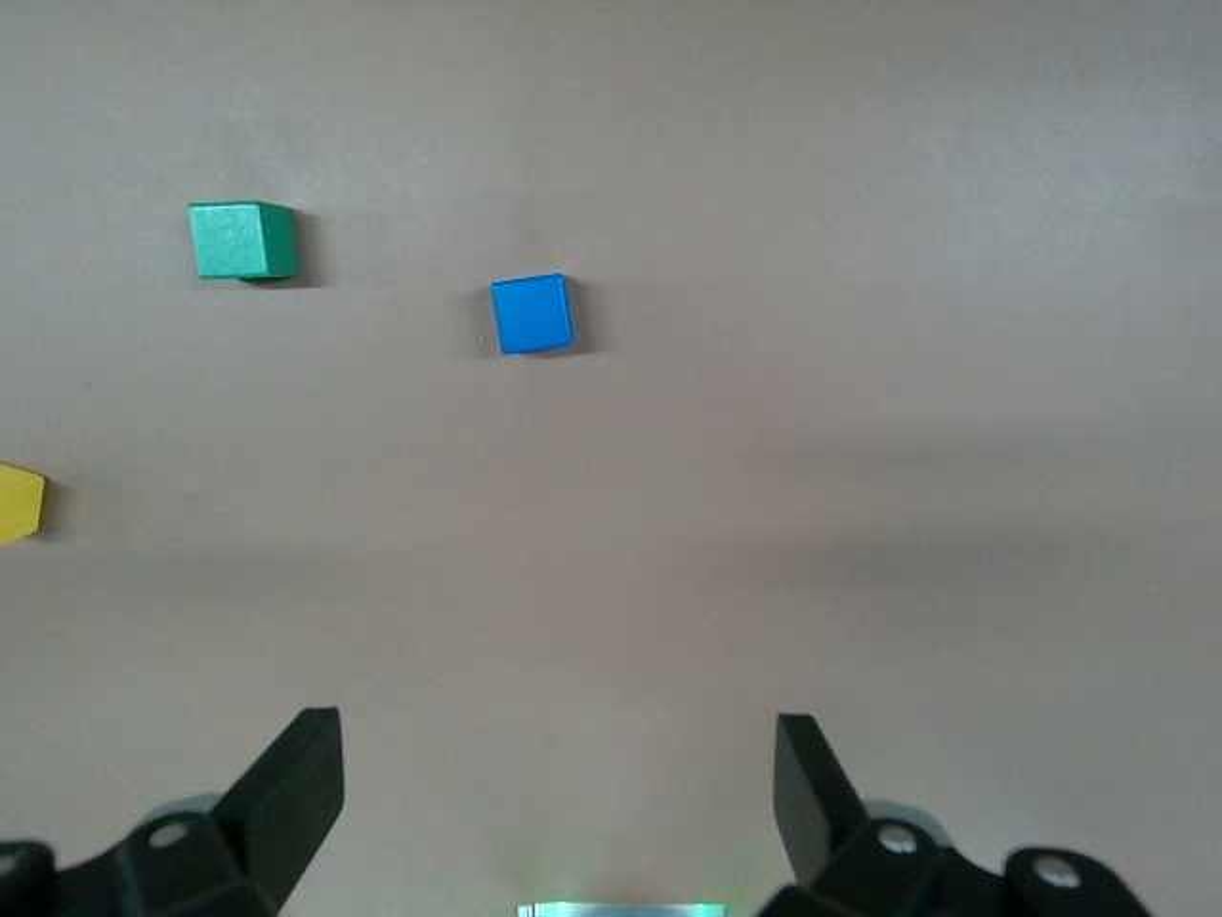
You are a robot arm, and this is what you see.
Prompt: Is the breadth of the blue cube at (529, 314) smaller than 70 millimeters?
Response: Yes.

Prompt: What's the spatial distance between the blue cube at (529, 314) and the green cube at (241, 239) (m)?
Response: Around 0.200 meters.

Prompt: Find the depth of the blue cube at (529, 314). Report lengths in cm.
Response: Around 50.5 centimeters.

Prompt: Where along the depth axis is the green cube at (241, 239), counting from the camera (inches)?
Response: Around 19.4 inches.

